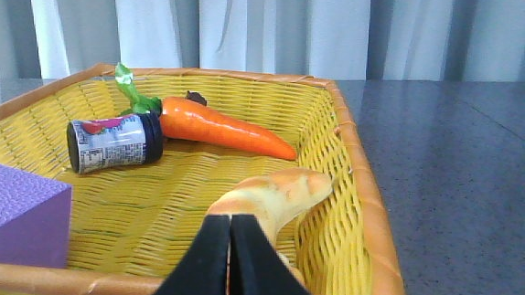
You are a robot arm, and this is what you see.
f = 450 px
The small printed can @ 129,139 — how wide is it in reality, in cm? ~4.2 cm
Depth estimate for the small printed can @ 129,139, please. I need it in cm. ~40.1 cm
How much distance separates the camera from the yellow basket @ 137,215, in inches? ~13.6 in
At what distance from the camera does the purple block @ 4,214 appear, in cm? ~22.9 cm
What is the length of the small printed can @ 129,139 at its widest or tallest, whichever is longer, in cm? ~8.1 cm
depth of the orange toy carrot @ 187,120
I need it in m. ~0.434 m
